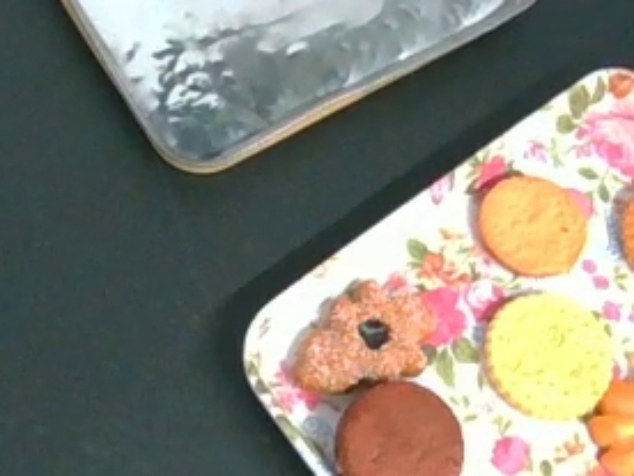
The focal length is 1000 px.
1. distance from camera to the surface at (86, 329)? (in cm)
approximately 34.4 centimeters
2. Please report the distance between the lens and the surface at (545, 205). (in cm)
approximately 39.3 centimeters
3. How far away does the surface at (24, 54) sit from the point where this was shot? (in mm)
approximately 379 millimeters
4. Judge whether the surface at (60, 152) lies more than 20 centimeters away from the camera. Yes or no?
yes
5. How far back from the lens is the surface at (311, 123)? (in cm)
approximately 38.8 centimeters
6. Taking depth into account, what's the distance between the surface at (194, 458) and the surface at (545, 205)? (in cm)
approximately 16.6 centimeters
